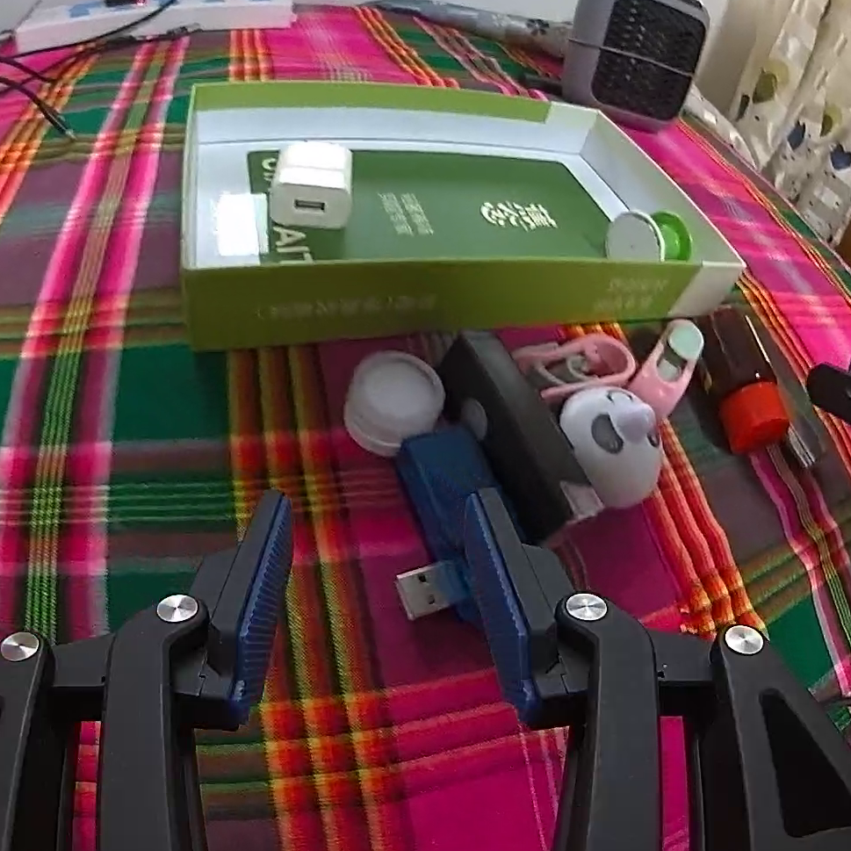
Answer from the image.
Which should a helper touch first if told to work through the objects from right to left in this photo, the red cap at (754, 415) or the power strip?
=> the red cap
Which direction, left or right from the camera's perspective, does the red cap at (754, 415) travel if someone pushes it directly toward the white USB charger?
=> left
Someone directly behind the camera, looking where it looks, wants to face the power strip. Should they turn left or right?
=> left
